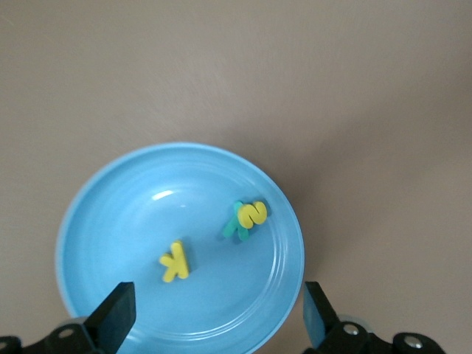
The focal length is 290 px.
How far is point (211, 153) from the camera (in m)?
0.23
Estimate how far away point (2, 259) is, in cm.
24.3
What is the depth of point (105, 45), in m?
0.23
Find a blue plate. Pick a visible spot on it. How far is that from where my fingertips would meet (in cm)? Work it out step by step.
Where the fingertips would meet: at (220, 288), depth ≈ 16.4 cm
Blue plate: at (111, 220), depth ≈ 24.2 cm
Ahead = object depth − fingertip depth = 24.2 − 16.4 = 7.8 cm
Right of the fingertips ≈ -9.7 cm
Down from the fingertips ≈ -2.8 cm
Straight-line distance = √(ahead² + right² + down²) = √(7.8² + (-9.7)² + (-2.8)²) = 12.8 cm
